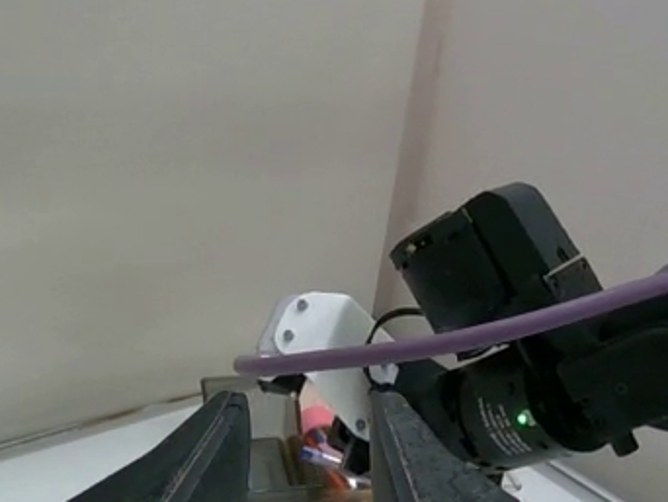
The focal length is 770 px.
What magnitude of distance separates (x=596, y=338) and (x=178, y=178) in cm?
46.5

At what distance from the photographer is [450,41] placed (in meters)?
0.830

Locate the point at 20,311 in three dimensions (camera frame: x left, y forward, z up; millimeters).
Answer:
(257, 625, -50)

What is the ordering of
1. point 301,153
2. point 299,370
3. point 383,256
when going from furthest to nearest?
point 383,256 → point 301,153 → point 299,370

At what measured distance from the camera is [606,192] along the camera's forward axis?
71.7cm

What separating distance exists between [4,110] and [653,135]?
531 mm

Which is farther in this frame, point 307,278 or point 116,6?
point 307,278

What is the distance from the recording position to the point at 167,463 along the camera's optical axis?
0.101 meters

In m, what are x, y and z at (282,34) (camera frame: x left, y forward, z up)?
(0.047, 0.710, 0.194)

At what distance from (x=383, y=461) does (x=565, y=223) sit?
2.222 feet

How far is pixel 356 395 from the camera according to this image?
0.392 metres

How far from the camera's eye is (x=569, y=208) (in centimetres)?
74.6

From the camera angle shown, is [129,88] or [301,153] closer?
[129,88]

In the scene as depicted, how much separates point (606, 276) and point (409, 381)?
0.408 m

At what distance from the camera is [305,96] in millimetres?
752

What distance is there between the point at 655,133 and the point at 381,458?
0.638 meters

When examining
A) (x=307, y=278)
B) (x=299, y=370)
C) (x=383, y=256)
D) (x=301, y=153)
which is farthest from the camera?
(x=383, y=256)

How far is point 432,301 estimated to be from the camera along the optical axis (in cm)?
35.1

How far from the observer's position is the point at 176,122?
667 mm

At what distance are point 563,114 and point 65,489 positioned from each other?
0.558 m

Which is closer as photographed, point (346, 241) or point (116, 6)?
point (116, 6)

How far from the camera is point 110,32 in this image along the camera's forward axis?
60.1cm

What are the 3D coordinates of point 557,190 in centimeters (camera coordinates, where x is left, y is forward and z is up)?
(-21.9, 75.5, 5.8)
